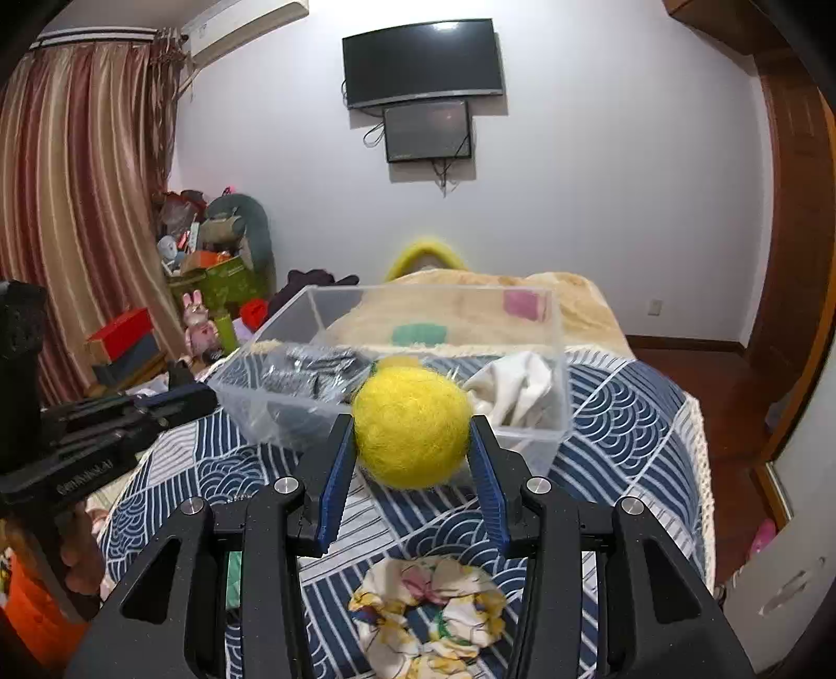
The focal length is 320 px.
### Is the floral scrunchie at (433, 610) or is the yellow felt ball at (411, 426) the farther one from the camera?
the floral scrunchie

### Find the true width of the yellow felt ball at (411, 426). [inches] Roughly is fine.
2 in

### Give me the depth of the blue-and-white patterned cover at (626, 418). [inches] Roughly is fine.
8 in

